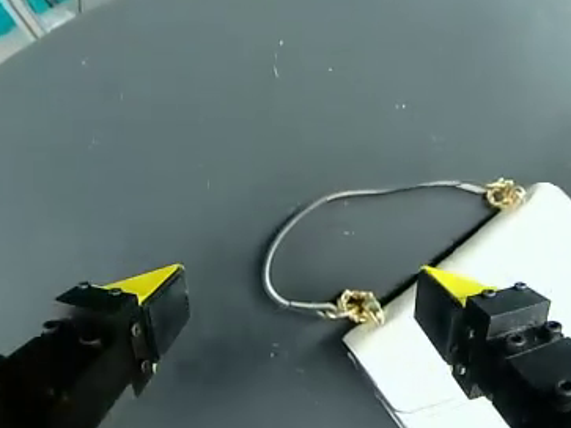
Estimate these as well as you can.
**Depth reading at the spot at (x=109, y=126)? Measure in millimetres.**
250 mm

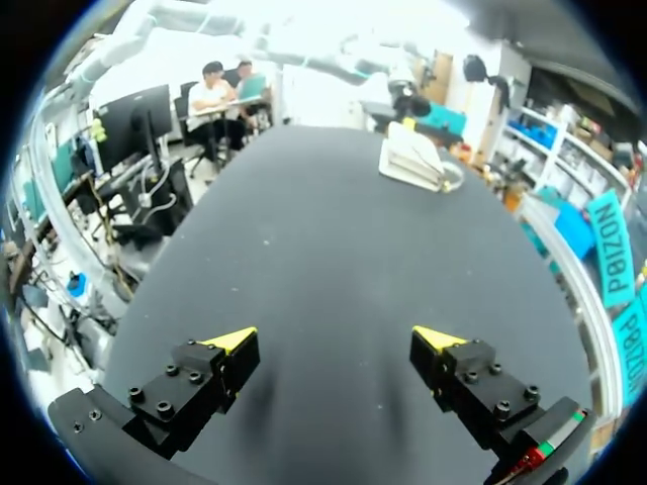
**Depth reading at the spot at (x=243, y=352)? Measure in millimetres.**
90 mm

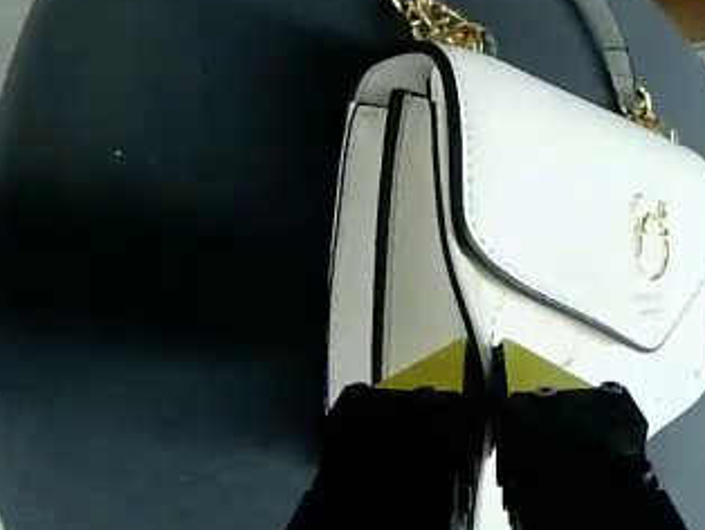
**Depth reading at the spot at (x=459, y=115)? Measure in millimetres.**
103 mm

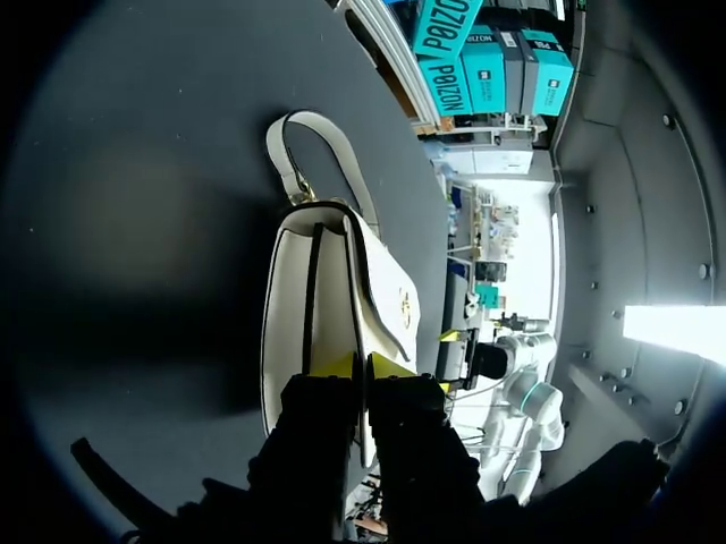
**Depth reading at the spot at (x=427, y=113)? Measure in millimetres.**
817 mm

